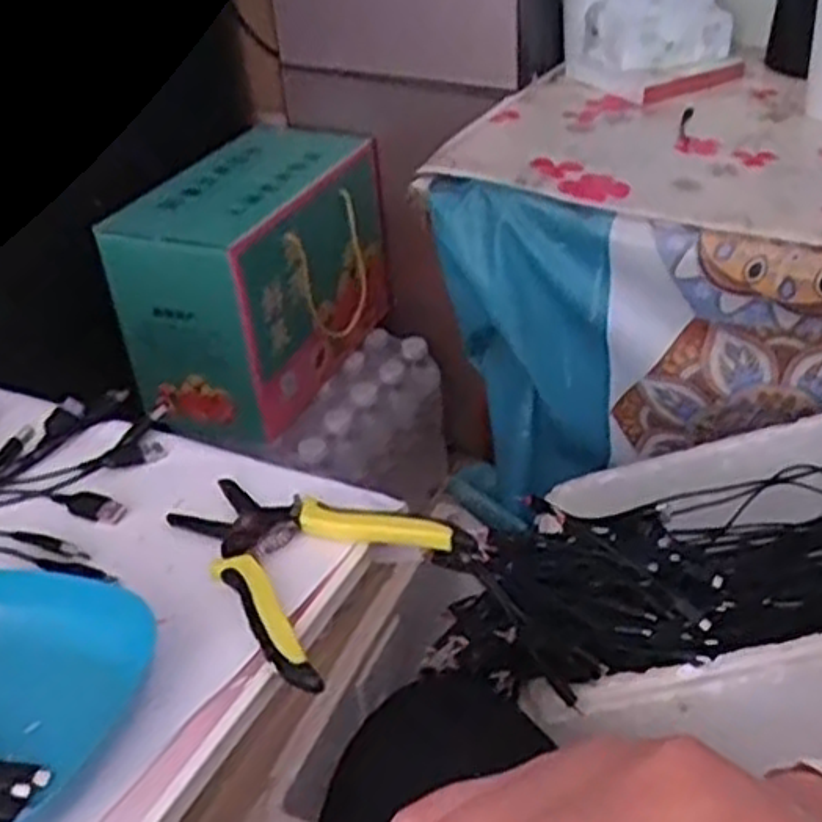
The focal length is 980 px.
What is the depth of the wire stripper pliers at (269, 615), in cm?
51.9
